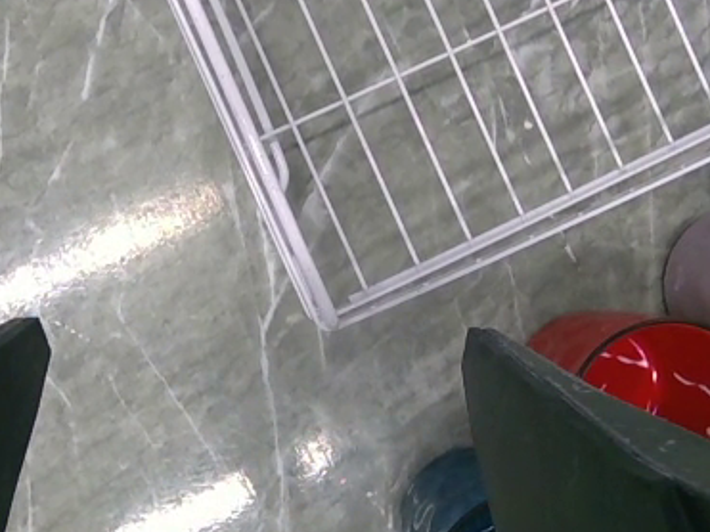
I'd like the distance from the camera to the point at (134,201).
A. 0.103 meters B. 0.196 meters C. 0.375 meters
C. 0.375 meters
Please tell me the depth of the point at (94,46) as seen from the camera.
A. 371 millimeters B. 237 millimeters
A. 371 millimeters
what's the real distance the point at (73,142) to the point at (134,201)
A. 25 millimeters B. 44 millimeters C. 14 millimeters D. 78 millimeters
B. 44 millimeters
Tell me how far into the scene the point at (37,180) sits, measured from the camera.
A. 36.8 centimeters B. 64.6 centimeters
A. 36.8 centimeters
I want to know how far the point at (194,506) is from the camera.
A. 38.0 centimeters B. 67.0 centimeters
A. 38.0 centimeters
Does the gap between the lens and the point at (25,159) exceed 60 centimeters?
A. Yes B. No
B. No
